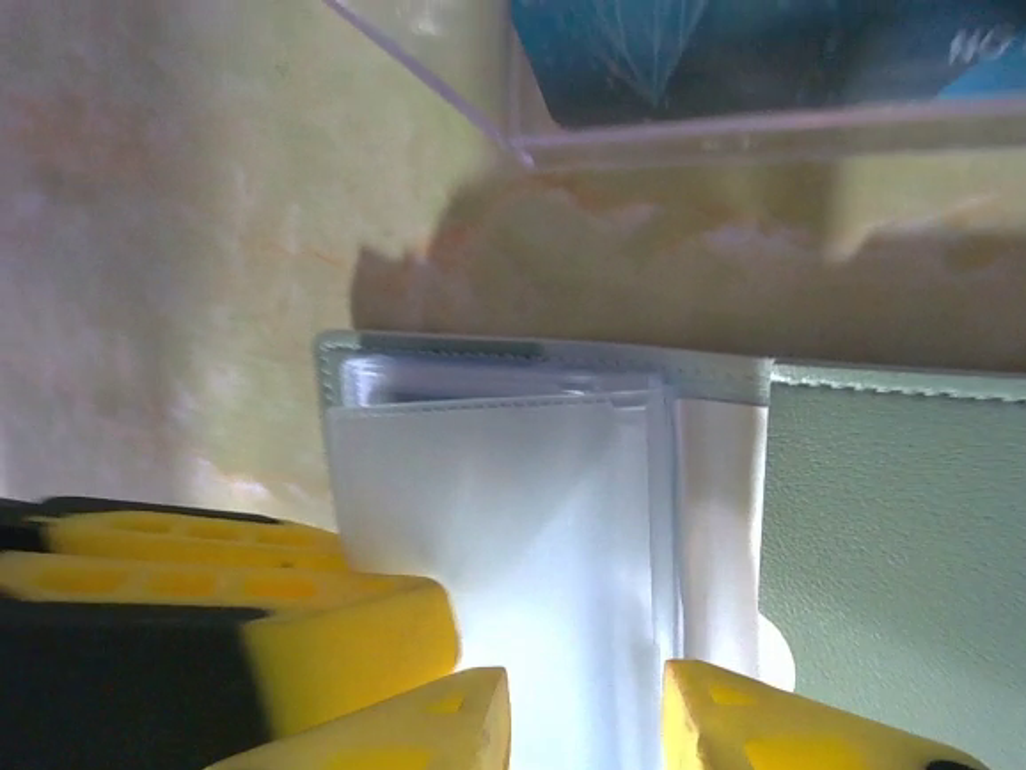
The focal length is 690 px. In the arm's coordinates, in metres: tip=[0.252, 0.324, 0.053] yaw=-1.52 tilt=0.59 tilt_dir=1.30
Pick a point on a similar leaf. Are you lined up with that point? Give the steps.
Similar leaf: at (531, 531)
Going straight down, the gripper lands at: (684, 596)
Gap right in the image ≈ -0.025 m
Gap up in the image ≈ 0.010 m
Image right, in the arm's axes = (cos(yaw), sin(yaw)) = (cos(-1.52), sin(-1.52)) = (0.051, -0.999)
Image up, in the arm's axes = (-sin(yaw), cos(yaw)) = (0.999, 0.051)
Move = gap right · image right + gap up · image up = -0.025 · (0.051, -0.999) + 0.010 · (0.999, 0.051) = (0.009, 0.025) m
Goal = tip + move = (0.252, 0.324) + (0.009, 0.025) = (0.261, 0.349) m
Length of the move = √(0.009² + 0.025²) = 0.027 m
Lined up (within 0.02 m)? 0.027 ≥ 0.02, so no
